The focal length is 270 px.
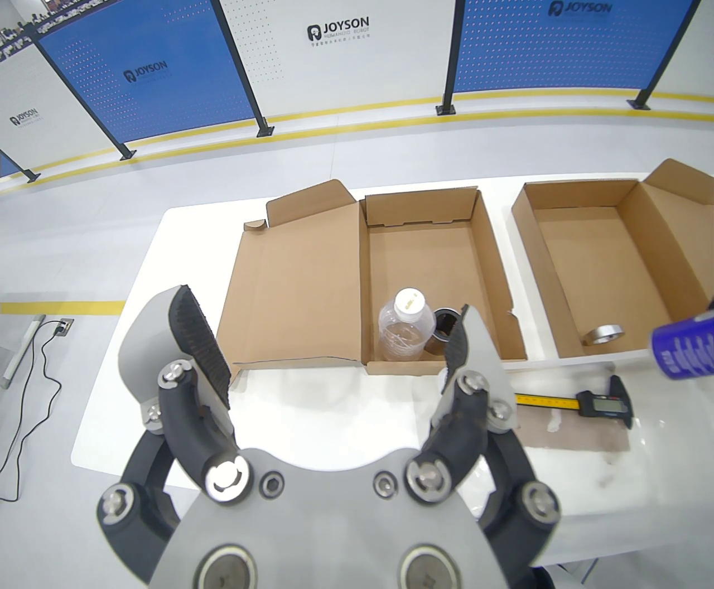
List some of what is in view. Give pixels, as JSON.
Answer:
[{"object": "black cable", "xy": [33, 358]}]

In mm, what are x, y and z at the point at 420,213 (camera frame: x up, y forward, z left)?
(163, 516, -161)

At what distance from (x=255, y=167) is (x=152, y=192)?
0.870m

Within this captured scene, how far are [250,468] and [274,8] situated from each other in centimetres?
241.9

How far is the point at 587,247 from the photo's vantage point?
0.457 metres

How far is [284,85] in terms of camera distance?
1981 millimetres

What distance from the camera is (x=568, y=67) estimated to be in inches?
66.70

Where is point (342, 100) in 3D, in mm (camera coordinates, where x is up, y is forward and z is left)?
(1569, 2070, -42)

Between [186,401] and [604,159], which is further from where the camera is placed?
[604,159]

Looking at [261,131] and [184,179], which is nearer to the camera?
[184,179]

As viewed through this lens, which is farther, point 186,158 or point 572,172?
point 186,158

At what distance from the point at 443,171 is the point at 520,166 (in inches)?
18.74

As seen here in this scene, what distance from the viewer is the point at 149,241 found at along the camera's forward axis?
1.797 m

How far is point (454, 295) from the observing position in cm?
45.8

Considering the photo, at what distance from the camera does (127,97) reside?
205.9 cm

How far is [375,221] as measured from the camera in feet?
1.768

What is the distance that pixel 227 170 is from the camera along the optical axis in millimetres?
2078

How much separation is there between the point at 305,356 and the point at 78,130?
136.52 inches
